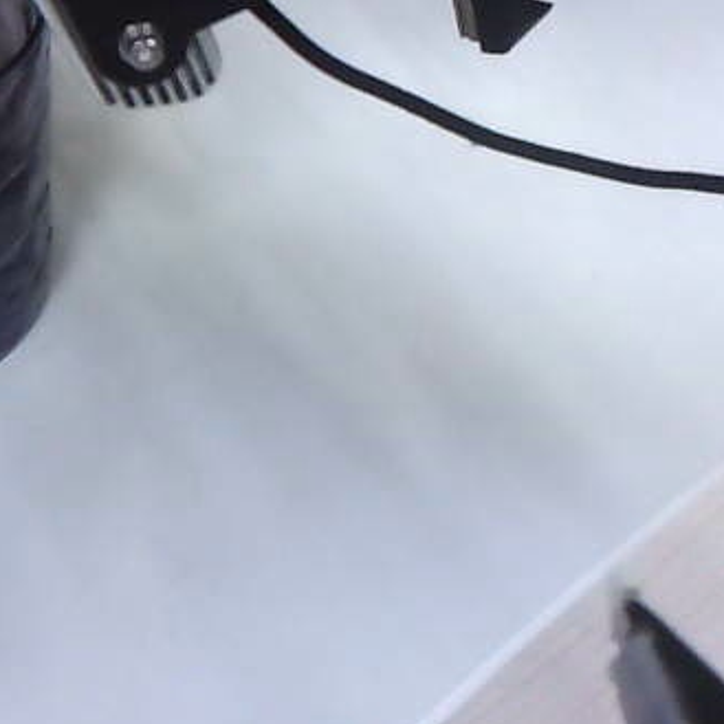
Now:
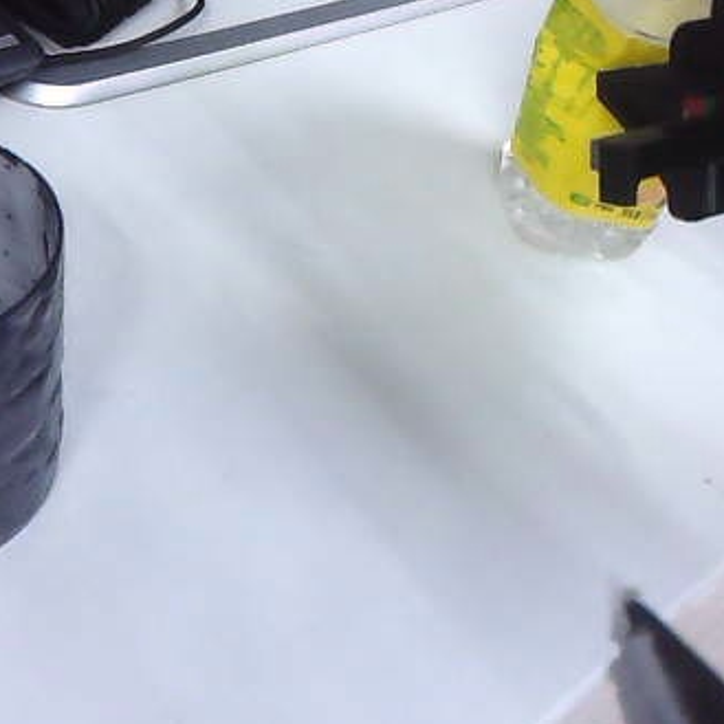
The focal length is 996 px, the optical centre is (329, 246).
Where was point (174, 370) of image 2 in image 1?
[177, 191]
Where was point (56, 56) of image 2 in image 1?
out of view
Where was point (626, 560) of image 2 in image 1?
[672, 413]
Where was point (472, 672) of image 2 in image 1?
[504, 525]
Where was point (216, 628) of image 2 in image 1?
[224, 470]
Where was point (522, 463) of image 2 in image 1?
[562, 306]
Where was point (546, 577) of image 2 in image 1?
[586, 428]
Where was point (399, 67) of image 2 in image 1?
out of view
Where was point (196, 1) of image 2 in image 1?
out of view
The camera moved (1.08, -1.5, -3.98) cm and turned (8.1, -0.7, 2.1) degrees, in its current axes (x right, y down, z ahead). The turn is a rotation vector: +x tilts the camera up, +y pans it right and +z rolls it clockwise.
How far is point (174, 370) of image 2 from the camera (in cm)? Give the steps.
Match in image 1: (177, 191)
Lens distortion: small
Without the rotation = (177, 191) rotated by (-8.1, 0.7, -2.1) degrees = (190, 337)
Shift in y = 337 - 370 = -33 px
Pixels from centre = 337 - 246 = 91 px
Depth = (focal length * move down - pixels from centre * move ahead) / shift = (996 * (-1.5) - 91 * (-3.98)) / (-33) = (-1494 - (-362.18)) / (-33) = -1131.82 / (-33) = 34.3 cm
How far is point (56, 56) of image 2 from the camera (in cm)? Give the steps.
Match in image 1: out of view, so can't triangulate
Depth ≈ 43.3 cm
